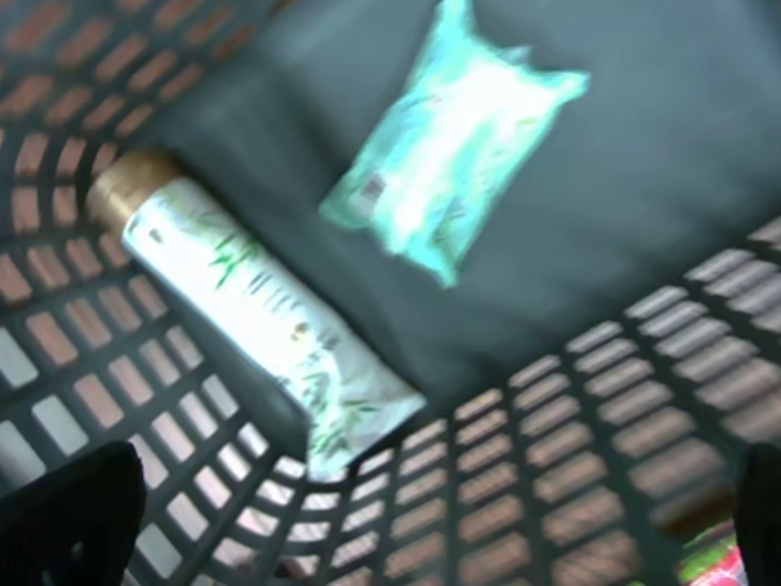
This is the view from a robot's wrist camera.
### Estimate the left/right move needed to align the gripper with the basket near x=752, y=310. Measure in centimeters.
13.6 centimeters to the right.

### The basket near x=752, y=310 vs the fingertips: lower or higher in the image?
Higher.

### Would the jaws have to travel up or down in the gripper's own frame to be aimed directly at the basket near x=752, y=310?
Down.

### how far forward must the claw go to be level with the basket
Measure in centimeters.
13.5 centimeters.

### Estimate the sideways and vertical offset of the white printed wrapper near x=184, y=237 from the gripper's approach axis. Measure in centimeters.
12.7 centimeters to the left, 3.7 centimeters down.

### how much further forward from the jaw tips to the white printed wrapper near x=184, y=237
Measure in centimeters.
19.7 centimeters.

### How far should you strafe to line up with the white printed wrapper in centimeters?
12.7 centimeters to the left.

